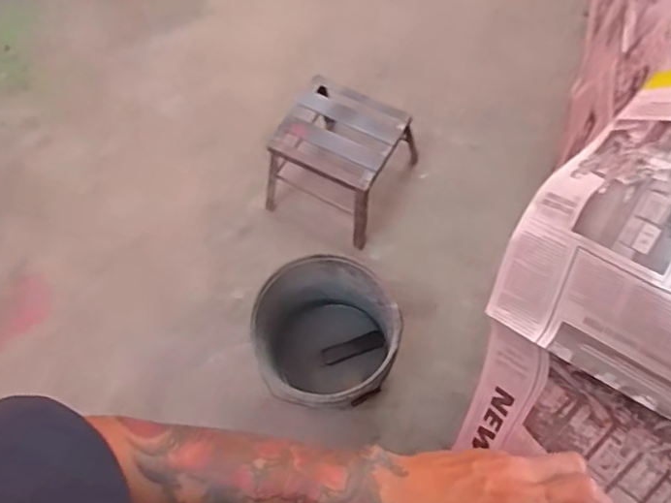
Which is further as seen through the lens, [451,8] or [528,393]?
[451,8]

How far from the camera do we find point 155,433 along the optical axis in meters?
0.35

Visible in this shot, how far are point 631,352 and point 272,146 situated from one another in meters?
1.05

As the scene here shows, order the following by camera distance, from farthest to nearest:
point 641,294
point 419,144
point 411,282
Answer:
1. point 419,144
2. point 411,282
3. point 641,294

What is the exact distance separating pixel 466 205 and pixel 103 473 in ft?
4.13

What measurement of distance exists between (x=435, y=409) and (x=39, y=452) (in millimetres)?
1224

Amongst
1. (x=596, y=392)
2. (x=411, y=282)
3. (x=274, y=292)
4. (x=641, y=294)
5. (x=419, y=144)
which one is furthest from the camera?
(x=419, y=144)

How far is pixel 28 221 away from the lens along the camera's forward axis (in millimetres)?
1591

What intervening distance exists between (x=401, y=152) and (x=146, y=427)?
1367mm

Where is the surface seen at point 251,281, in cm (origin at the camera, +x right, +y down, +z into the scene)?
(-22.0, 8.6, 155.6)

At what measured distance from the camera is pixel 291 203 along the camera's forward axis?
5.179ft

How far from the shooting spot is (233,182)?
172.5 cm

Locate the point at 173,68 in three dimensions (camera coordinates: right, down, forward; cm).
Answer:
(-47.5, -53.3, 181.7)

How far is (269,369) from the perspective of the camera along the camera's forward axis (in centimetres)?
118.8

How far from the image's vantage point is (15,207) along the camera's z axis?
1.60m

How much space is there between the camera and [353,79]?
181.9cm

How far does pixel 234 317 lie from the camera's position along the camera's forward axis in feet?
5.00

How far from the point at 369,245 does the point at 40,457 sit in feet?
4.30

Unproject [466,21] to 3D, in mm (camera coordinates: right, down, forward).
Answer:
(432, -732, 1931)

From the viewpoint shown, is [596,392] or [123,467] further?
[596,392]

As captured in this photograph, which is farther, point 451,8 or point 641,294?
point 451,8

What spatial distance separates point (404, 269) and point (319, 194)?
31.3cm

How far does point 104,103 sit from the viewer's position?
173.9 cm
